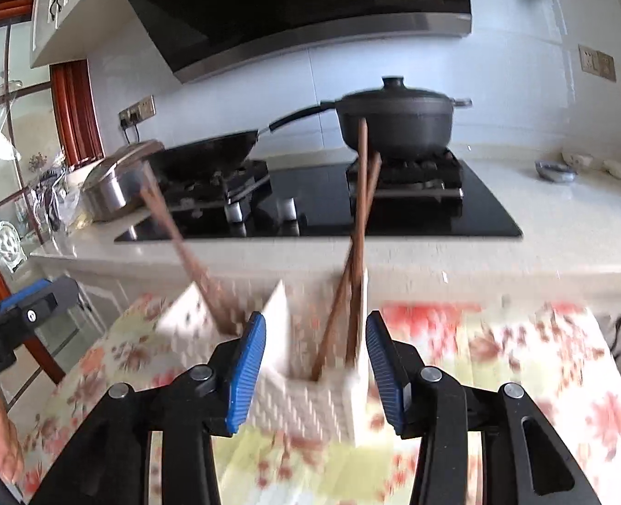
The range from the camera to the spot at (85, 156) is 110.1 cm.
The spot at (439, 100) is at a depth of 38.8 cm.
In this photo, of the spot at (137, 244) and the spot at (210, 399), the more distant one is the spot at (137, 244).
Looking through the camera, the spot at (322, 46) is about 68.3 cm away.
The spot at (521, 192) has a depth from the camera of 43.5 cm.
